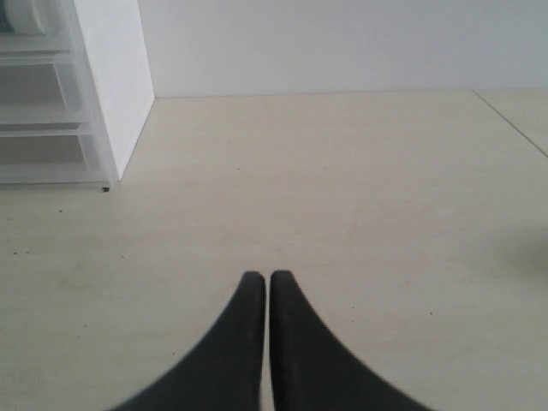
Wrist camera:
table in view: 1.
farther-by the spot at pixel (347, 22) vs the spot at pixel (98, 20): 7.2 in.
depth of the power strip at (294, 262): No power strip in view.
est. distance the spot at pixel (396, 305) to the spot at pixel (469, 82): 19.0 in.
